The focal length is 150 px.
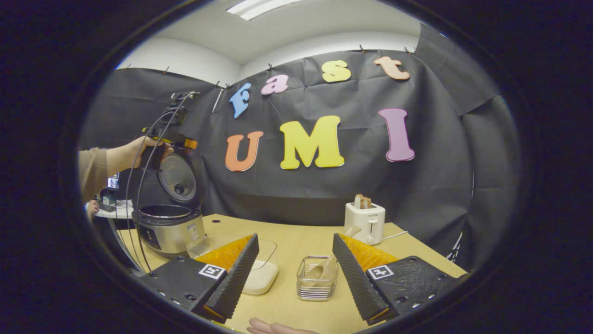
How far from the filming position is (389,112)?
589 mm

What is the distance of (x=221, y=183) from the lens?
1.051 metres

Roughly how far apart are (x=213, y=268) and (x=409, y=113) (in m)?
0.908

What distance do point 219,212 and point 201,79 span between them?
5.505ft

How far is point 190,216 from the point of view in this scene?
37.5 cm

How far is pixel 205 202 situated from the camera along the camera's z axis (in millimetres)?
1143

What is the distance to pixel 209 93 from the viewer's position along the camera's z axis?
122.5 cm

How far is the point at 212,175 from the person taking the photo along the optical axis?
1.099m

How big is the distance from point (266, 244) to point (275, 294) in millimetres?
308

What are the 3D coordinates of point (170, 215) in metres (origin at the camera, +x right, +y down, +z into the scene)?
(-0.353, 0.113, 0.312)

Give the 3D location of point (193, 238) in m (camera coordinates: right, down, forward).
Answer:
(-0.314, 0.202, 0.363)

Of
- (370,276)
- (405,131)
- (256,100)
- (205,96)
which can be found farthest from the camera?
(205,96)

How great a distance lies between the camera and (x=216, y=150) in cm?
112.7

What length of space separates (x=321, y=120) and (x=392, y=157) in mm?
433

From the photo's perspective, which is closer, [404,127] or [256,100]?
[404,127]

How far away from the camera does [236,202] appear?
0.994 m

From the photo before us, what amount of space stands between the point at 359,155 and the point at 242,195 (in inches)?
30.03

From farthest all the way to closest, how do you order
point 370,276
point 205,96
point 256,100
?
1. point 205,96
2. point 256,100
3. point 370,276

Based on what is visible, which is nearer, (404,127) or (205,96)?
(404,127)

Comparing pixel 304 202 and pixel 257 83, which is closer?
pixel 304 202

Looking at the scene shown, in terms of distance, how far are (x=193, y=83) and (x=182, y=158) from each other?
1.446 m

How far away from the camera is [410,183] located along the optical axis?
0.571 metres

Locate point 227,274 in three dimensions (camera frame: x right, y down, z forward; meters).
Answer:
(-0.040, 0.065, 0.069)
